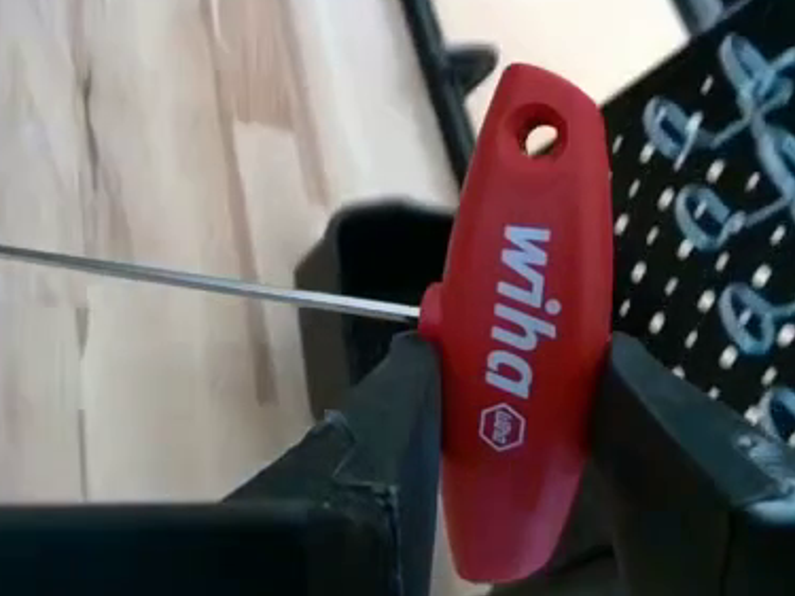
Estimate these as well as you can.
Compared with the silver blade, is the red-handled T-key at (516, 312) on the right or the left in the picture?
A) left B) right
B
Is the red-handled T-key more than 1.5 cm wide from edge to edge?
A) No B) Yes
B
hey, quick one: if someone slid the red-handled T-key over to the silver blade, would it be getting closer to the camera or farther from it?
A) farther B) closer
A
